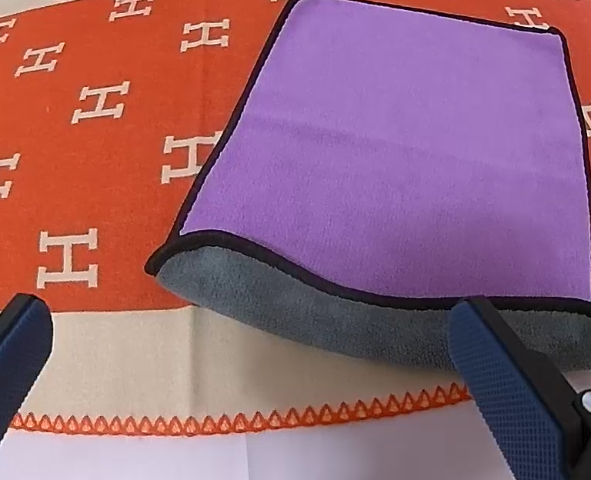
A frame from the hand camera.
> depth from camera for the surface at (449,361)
Approx. 10.2 inches.
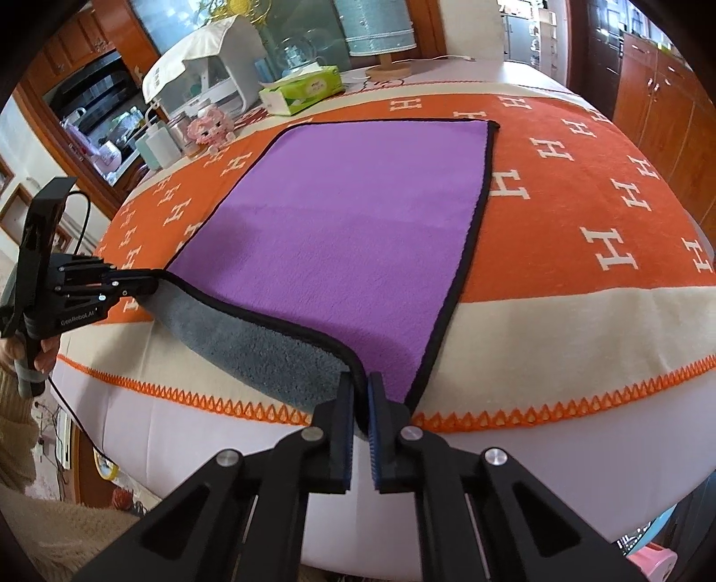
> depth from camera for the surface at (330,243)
Approx. 8.3 inches.
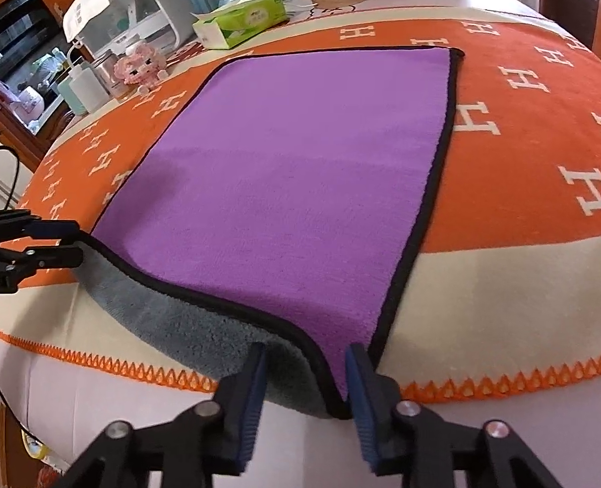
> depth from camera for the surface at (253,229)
Approx. 7.7 inches.
